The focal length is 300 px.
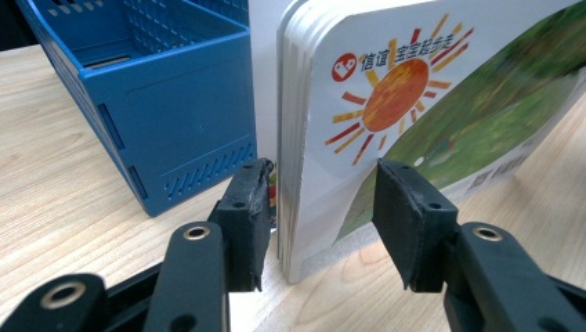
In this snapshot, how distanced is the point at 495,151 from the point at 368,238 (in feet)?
0.287

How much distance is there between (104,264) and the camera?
0.155 meters

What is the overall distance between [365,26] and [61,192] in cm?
21.1

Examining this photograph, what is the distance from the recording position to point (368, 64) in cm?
7.1

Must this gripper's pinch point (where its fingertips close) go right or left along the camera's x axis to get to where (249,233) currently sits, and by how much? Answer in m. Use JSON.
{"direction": "left", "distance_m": 0.021}

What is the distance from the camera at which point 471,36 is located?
0.082 metres

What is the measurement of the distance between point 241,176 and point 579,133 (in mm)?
306

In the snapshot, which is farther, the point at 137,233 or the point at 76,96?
the point at 76,96

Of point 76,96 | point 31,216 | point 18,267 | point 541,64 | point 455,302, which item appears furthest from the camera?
point 76,96

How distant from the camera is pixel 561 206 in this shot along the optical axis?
18.9 cm

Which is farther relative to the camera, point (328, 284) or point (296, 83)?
point (328, 284)

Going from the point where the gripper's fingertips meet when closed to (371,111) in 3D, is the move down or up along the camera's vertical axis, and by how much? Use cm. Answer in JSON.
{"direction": "up", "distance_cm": 2.2}

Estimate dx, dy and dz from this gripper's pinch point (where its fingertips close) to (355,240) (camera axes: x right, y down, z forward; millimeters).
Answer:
(22, 31, 40)

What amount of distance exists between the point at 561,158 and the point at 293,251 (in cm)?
23.6

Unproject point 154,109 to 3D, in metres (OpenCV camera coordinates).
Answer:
(-0.066, -0.026, 0.142)

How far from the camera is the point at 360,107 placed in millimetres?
79

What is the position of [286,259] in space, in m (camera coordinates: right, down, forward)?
(-0.002, 0.043, 0.138)

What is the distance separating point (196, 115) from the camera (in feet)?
0.524

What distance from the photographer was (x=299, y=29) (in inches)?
2.67

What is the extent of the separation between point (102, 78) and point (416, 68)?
0.387ft

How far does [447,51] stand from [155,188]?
15.2 centimetres

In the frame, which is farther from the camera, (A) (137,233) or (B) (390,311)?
(A) (137,233)

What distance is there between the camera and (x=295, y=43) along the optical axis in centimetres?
6.9

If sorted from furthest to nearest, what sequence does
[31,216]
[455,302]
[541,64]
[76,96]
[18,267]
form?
[76,96]
[31,216]
[18,267]
[541,64]
[455,302]

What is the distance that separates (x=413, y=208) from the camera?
7.3 centimetres

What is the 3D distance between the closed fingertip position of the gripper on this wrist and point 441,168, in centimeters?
6.7

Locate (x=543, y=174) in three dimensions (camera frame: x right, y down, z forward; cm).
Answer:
(17.9, 0.7, 21.1)
